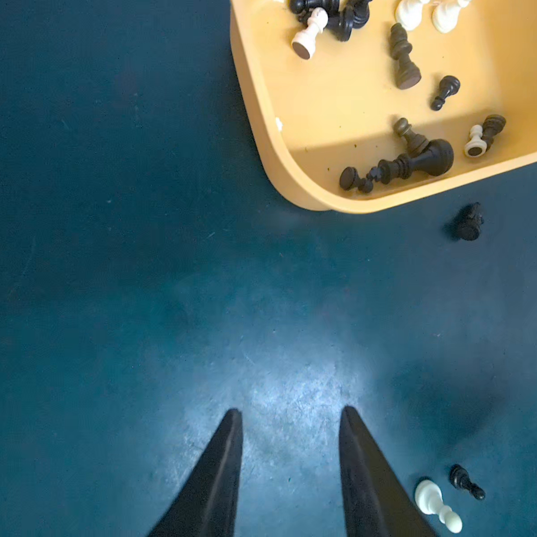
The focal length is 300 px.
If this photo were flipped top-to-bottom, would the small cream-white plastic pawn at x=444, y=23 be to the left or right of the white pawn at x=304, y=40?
right
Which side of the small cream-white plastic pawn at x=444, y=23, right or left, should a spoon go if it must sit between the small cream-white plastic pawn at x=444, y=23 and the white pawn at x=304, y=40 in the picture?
left
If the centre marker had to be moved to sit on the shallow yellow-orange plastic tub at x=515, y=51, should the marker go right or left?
right
